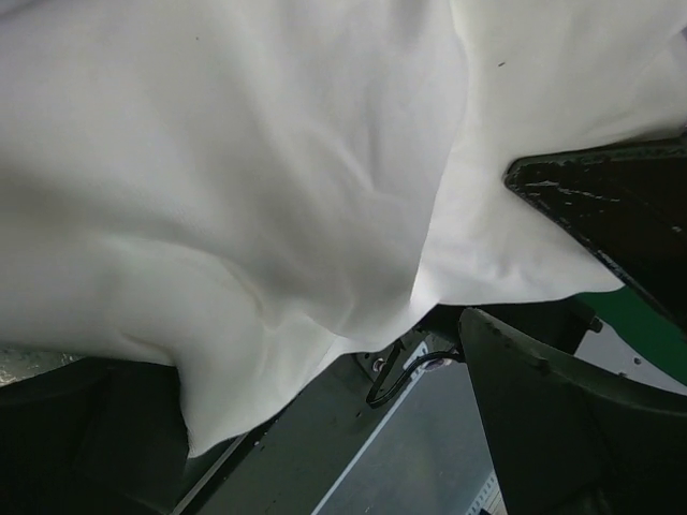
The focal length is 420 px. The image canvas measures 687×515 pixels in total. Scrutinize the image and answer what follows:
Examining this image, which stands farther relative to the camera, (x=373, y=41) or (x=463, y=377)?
(x=463, y=377)

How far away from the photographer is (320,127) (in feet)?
0.394

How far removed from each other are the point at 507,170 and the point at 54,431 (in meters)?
0.169

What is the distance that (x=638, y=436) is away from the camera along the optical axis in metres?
0.059

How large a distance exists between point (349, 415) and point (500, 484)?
304 mm

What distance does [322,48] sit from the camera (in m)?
0.113

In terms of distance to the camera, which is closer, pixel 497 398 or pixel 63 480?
pixel 63 480

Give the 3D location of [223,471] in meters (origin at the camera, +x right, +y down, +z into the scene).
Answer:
(-0.096, 0.166, 0.328)

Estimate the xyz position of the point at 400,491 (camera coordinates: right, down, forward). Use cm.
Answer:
(6.7, 27.9, 50.2)

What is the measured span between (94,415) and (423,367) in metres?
0.418

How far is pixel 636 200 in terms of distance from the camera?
14.7 centimetres

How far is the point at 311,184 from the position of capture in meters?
0.125

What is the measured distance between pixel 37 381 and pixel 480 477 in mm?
704

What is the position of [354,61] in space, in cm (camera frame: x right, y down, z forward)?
(0.3, -5.6, 11.7)

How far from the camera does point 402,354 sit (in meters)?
0.424

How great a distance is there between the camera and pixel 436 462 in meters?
0.540

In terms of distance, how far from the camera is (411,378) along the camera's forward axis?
45.4 centimetres

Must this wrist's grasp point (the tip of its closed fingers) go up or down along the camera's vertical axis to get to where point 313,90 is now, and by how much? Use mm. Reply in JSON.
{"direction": "up", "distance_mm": 66}

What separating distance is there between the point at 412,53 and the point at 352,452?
39.0cm

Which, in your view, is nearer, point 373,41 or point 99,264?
point 99,264

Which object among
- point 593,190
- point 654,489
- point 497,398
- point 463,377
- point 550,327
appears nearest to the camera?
point 654,489

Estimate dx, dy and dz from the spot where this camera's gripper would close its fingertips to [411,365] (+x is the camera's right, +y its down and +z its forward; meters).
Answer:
(0.072, 0.091, 0.295)

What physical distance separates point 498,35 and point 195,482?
0.344m

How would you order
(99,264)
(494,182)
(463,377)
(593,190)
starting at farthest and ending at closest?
1. (463,377)
2. (494,182)
3. (593,190)
4. (99,264)

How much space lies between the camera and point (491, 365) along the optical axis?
12.0cm

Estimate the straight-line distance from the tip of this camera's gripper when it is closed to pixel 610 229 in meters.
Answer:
0.107

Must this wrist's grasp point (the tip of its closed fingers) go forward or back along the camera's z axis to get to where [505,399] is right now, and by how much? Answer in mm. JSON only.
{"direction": "back", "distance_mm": 41}
